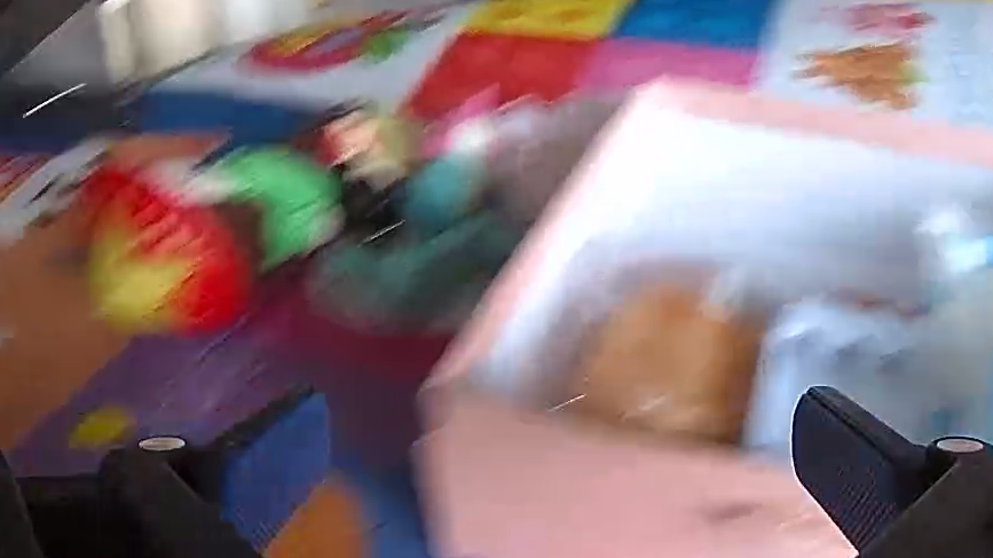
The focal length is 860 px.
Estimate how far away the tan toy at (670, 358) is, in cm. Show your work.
Physical size ≈ 5.0 cm
Opposite edges: (590, 339), (753, 378)
Apparent size = √((753 − 590)² + (378 − 339)²) = 168 px
Depth = focal length × physical size ÷ apparent size = 860 × 5.0 ÷ 168 = 25.6 cm
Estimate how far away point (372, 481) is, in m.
0.247
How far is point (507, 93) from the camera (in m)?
0.470
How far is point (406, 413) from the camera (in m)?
0.273
